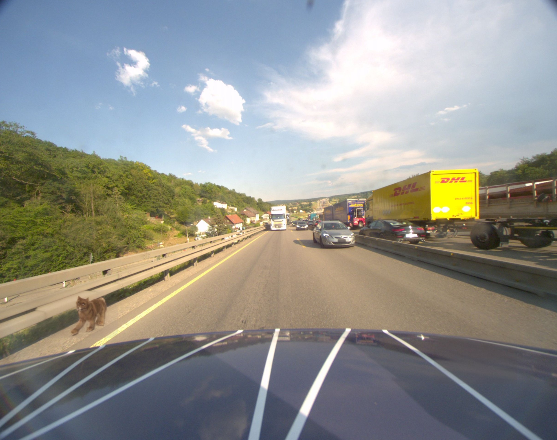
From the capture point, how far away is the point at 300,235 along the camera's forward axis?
2171 centimetres

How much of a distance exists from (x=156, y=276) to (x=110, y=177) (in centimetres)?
8940

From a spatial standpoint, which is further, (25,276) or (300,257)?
(25,276)

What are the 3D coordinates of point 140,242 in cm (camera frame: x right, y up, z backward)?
(-3494, -564, -5283)

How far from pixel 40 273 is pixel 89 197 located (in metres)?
23.3

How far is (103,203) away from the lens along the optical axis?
5050cm

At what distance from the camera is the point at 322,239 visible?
11.4 metres

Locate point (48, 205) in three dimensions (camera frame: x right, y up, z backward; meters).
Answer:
(-43.38, 2.72, -39.41)

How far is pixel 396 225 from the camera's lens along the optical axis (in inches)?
472

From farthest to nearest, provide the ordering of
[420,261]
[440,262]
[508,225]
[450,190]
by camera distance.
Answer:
[450,190], [508,225], [420,261], [440,262]

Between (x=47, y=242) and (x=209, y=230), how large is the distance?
162 ft

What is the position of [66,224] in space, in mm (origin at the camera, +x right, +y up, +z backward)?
(-35273, -860, -34765)

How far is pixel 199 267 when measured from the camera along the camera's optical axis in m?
8.35

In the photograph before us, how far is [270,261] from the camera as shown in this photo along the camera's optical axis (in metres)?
8.65

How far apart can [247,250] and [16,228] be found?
3846 cm

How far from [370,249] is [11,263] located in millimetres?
45088

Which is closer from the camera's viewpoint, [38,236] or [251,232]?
[251,232]

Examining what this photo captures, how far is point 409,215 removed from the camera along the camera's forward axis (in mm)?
13572

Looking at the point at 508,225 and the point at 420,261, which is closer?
the point at 420,261

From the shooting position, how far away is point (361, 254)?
9.56 metres

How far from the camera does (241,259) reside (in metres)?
9.56

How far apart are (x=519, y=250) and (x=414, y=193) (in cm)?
534

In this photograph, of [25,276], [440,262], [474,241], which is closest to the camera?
[440,262]
